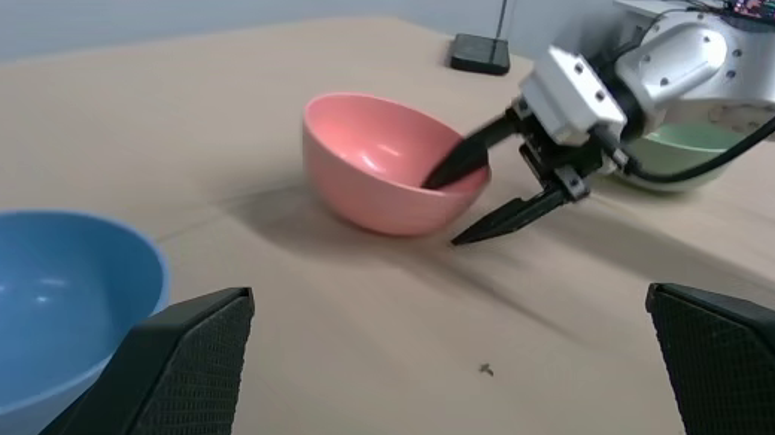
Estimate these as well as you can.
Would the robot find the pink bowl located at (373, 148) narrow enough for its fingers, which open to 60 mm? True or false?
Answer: false
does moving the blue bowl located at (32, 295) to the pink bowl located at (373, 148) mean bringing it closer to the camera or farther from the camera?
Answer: farther
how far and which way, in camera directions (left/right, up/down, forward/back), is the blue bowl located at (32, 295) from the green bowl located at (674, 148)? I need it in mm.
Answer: left: 400 mm, then down: 104 mm, then back: 166 mm
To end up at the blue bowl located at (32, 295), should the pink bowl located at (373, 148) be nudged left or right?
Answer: left
